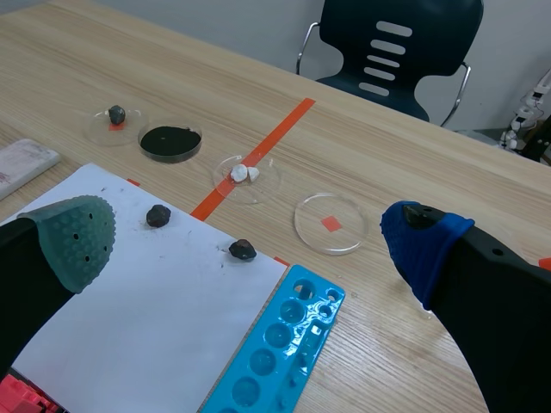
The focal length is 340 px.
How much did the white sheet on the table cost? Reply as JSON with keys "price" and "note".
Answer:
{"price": null, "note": "can't tell the price from a photo"}
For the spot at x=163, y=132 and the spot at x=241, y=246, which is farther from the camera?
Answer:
Between the spot at x=163, y=132 and the spot at x=241, y=246, the greater distance from the camera belongs to the spot at x=163, y=132.
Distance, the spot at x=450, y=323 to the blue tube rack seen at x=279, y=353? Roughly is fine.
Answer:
The distance from the spot at x=450, y=323 to the blue tube rack seen at x=279, y=353 is 18 cm.
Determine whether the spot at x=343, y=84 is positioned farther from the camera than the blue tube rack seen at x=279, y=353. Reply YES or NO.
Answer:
YES
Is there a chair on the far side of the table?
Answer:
Yes, there's a dark chair on the far side.
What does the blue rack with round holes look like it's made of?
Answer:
Glossy plastic
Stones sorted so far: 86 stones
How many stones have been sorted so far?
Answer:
86 stones
